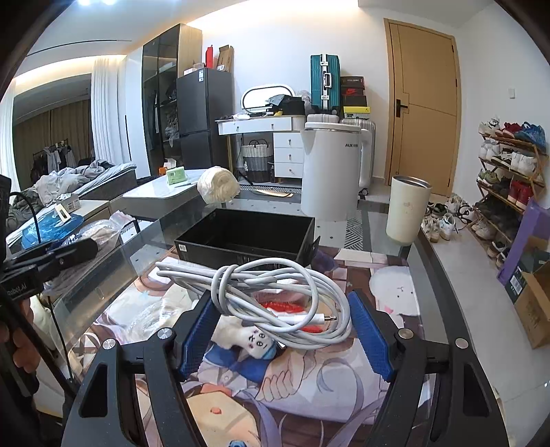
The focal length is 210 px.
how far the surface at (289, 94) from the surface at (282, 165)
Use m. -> 0.86 meters
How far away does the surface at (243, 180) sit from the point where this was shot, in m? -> 2.42 meters
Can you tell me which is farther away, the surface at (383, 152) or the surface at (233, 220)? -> the surface at (383, 152)
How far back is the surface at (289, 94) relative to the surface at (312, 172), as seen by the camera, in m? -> 1.50 meters
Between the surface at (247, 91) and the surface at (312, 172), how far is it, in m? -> 2.32 meters
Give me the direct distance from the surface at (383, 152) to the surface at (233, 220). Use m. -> 2.33 meters
